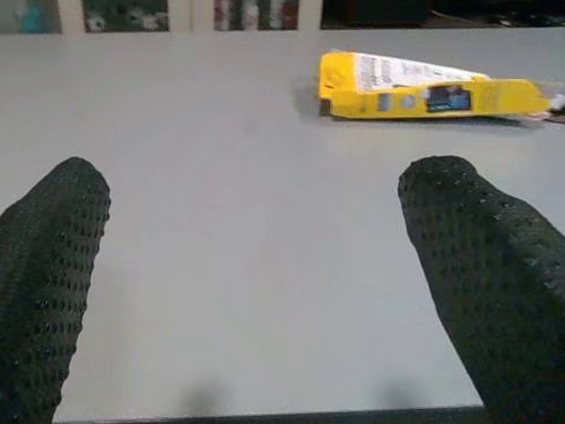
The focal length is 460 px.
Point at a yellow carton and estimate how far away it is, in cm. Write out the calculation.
Pixel: (416, 88)
Edges: (318, 81), (551, 107)
Size in the image = √((551 − 318)² + (107 − 81)²) = 234 px
Physical size ≈ 21.0 cm
Distance from the camera = focal length × physical size / size in the image = 460 × 21.0 / 234 = 41.3 cm
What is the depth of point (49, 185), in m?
0.086
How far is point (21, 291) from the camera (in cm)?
6.2
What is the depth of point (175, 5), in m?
1.260
